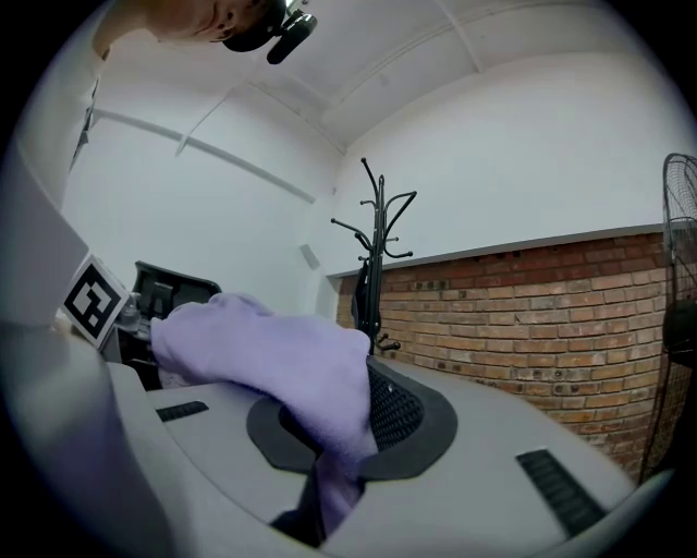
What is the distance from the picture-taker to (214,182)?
906 mm

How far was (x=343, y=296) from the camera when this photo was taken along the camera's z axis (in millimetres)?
1353

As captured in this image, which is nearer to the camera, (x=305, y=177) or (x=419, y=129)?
(x=419, y=129)

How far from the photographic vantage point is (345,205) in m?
1.401

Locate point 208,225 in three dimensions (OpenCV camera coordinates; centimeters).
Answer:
(-100.1, -35.2, 89.0)

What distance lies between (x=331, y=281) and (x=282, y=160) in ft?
3.950

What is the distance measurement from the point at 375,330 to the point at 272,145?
1.733 metres

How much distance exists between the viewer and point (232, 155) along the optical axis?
949 mm

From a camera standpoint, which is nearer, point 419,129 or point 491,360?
point 491,360

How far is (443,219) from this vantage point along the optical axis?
724 mm

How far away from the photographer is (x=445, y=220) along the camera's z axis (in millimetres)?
717

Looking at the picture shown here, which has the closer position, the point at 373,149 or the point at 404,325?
the point at 404,325

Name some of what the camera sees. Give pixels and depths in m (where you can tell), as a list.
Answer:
- cloth [294, 381]
- coat rack [378, 233]: 0.604 m

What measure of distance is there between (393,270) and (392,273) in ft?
0.052

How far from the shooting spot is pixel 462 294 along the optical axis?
0.710m

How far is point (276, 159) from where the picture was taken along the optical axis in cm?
121.1

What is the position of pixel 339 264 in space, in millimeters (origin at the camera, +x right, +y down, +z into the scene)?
(-110, -89, 1241)

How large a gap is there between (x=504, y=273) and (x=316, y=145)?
6.687 feet
